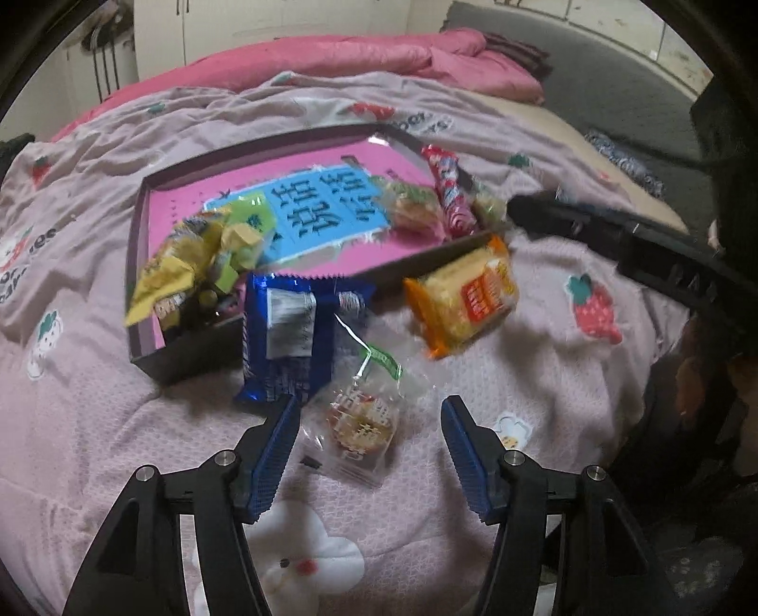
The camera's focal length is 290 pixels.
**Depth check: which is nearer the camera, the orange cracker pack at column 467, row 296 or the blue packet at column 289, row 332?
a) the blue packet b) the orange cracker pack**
a) the blue packet

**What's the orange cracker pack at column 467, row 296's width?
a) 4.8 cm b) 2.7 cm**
a) 4.8 cm

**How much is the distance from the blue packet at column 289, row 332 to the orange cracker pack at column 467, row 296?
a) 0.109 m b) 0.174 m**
a) 0.109 m

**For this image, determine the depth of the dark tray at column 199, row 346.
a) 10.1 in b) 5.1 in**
b) 5.1 in

